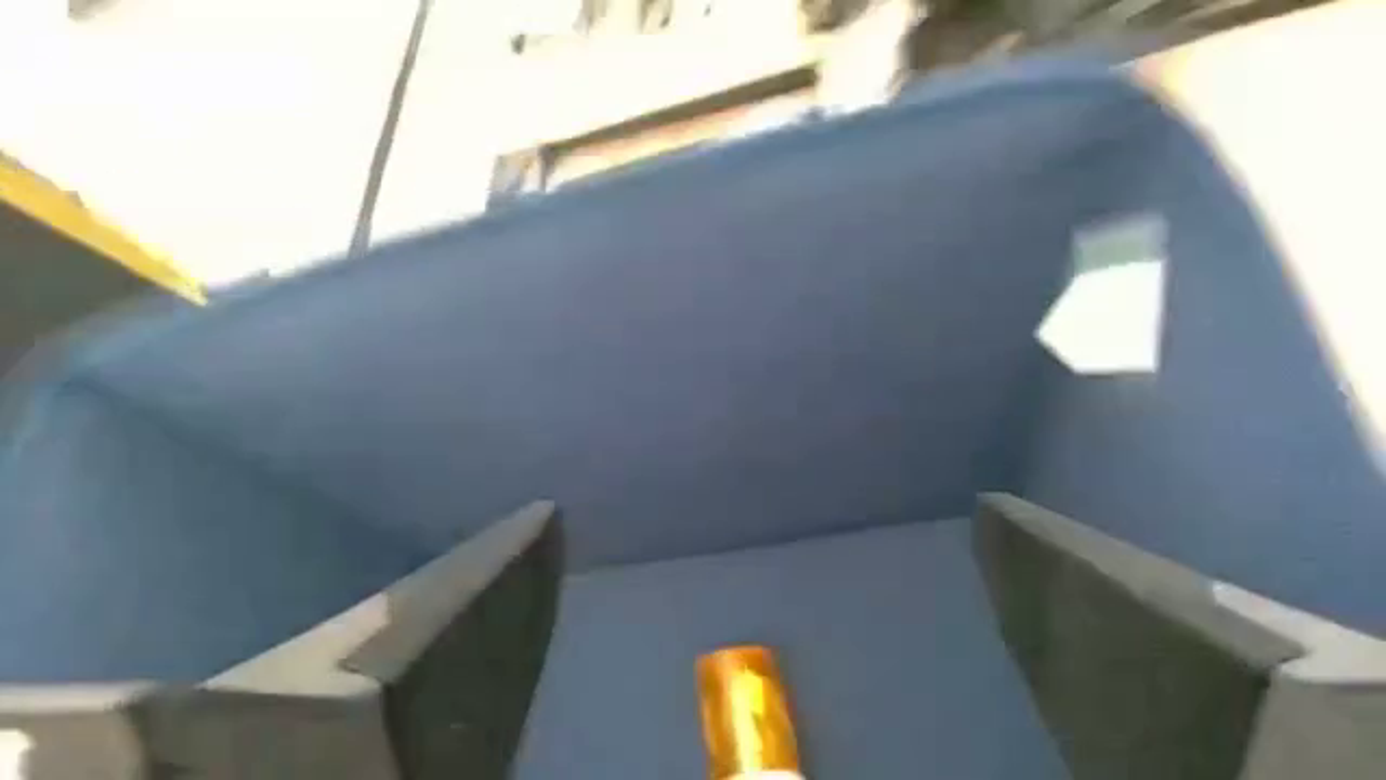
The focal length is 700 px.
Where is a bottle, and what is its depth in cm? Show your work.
Position in the image: (743, 705)
Edge pixels: (700, 720), (790, 709)
Size in the image = √((790 − 700)² + (720 − 709)²) = 91 px
Physical size ≈ 4.3 cm
Depth = focal length × physical size ÷ size in the image = 700 × 4.3 ÷ 91 = 33.1 cm
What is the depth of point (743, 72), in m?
0.578
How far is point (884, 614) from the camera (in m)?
0.355
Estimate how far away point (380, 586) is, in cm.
35.6
